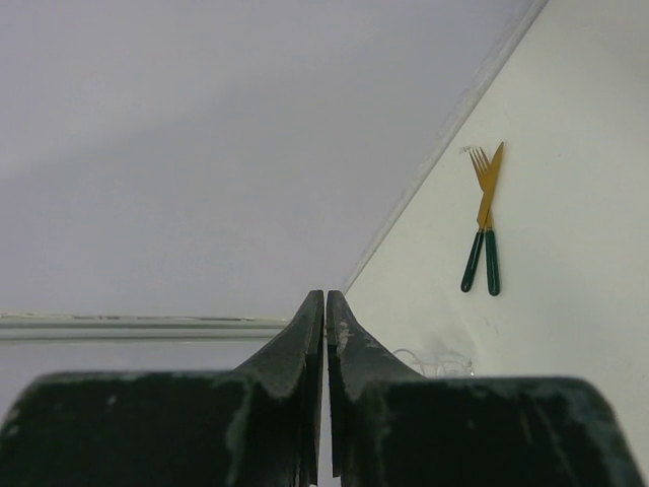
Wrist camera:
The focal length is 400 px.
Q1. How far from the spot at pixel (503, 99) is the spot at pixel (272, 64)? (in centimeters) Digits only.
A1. 29.4

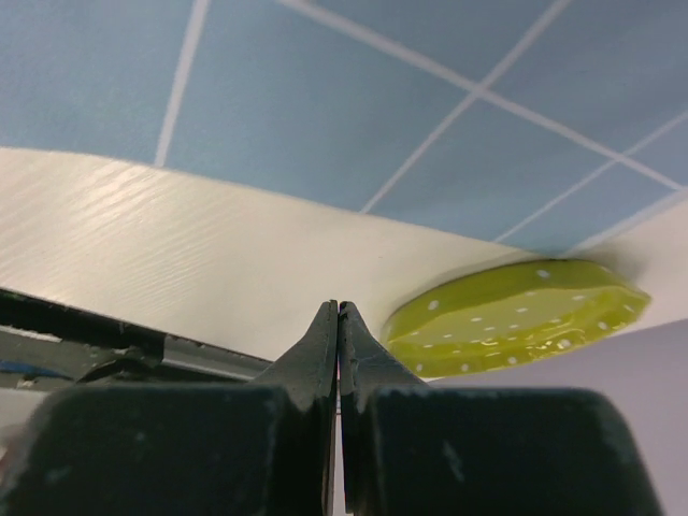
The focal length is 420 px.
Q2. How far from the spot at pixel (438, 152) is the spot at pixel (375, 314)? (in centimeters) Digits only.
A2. 16.4

